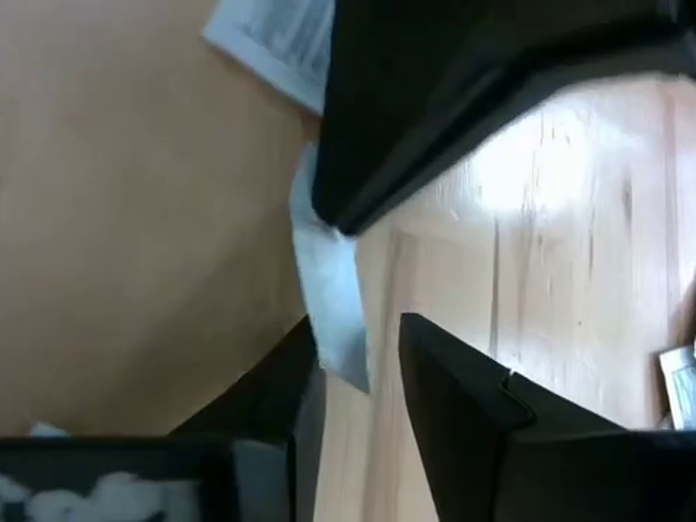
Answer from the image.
Please tell me the depth of the spot at (x=108, y=321) as seen from the camera.
Close to 86 mm.
Who's farther from the camera here, the spot at (x=137, y=164) or the spot at (x=382, y=461)?
I think the spot at (x=382, y=461).
I need the actual distance from the spot at (x=183, y=218) to the spot at (x=137, y=164), not the on-screen one.
14 mm or so.
What's the 3D distance the spot at (x=382, y=461) to the spot at (x=316, y=121)?
Close to 87 mm.
What is the direct line distance between the spot at (x=609, y=219) and the spot at (x=108, y=321)?
Around 188 mm, point to point.
Tell me if the spot at (x=609, y=219) is farther away than the spot at (x=183, y=218).
Yes
